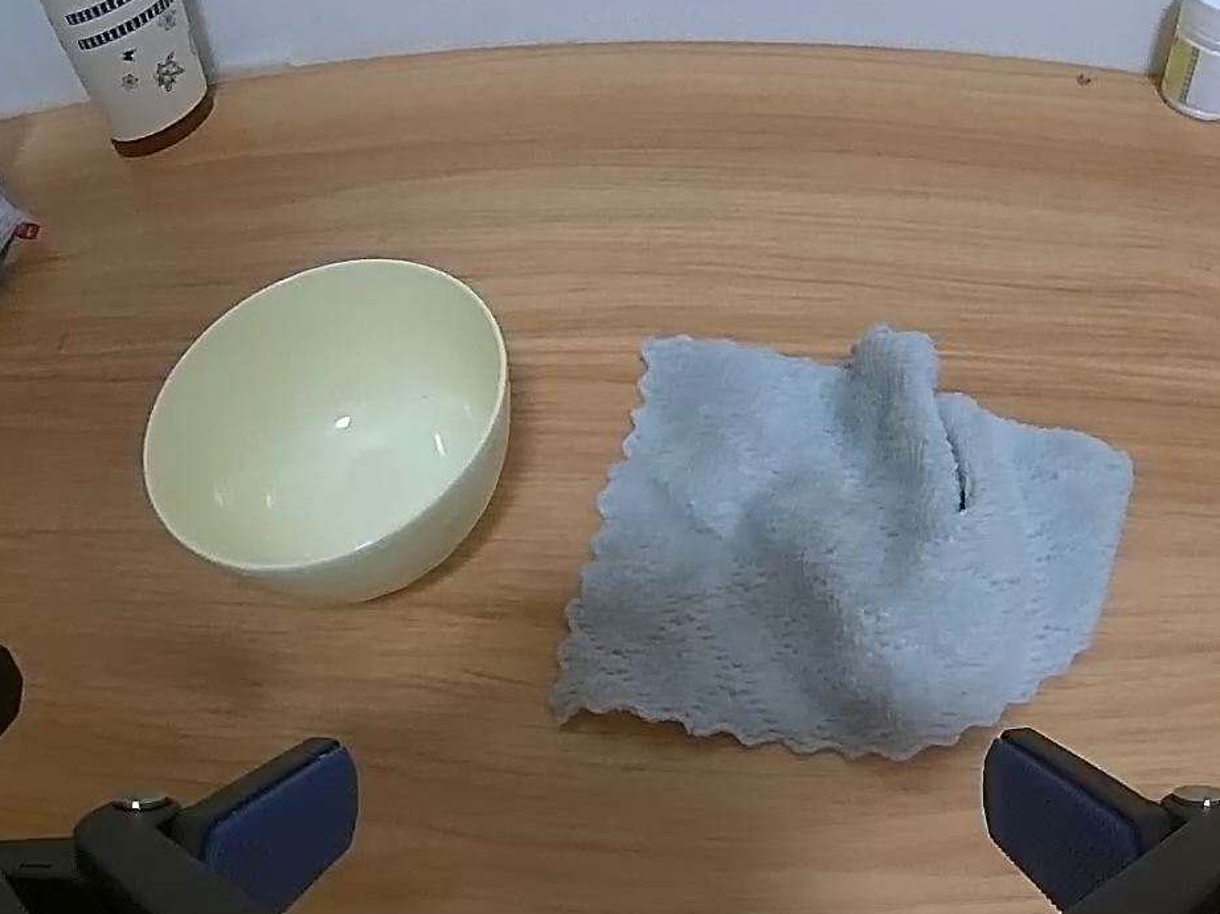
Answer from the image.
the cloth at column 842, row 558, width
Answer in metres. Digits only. 0.16
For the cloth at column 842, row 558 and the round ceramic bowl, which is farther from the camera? round ceramic bowl
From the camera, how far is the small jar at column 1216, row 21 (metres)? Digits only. 0.38
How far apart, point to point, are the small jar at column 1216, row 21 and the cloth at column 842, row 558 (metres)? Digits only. 0.35
